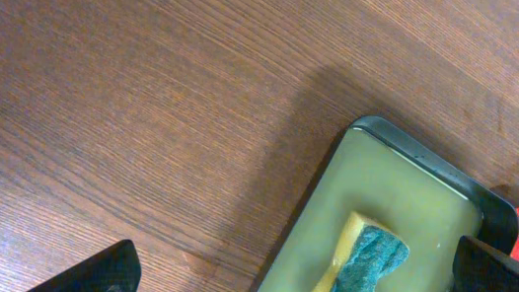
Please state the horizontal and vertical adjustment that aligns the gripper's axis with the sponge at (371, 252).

Right 6.1 cm, down 12.7 cm.

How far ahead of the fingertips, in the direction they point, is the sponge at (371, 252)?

12.8 cm.

